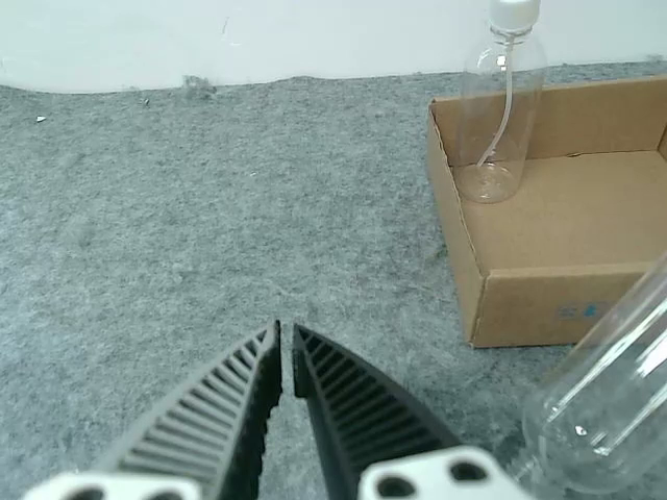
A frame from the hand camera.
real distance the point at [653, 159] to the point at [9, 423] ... 20 inches
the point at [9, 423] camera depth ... 12 inches
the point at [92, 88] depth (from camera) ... 24 inches
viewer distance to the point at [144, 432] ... 3 inches
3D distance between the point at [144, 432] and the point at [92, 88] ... 25 inches
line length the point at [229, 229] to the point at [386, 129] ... 7 inches
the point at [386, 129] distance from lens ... 18 inches
